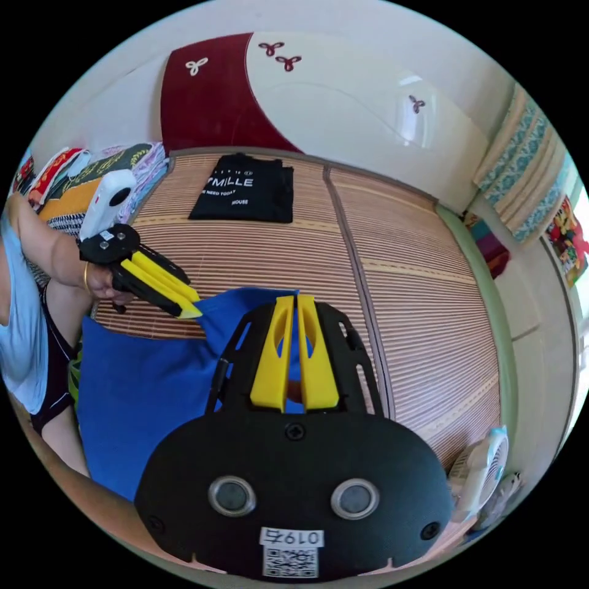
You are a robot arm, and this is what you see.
The 3D distance between point column 426, row 250 and point column 339, row 296 comes to 63.5 centimetres.
Comparing how far point column 232, row 196 and point column 426, row 204 are from the camera, the farther is point column 426, row 204.
The distance between the lens and point column 256, row 278 is 49.1 centimetres.
The straight-line distance between point column 428, row 397 and point column 378, row 295 is 38.5 centimetres.
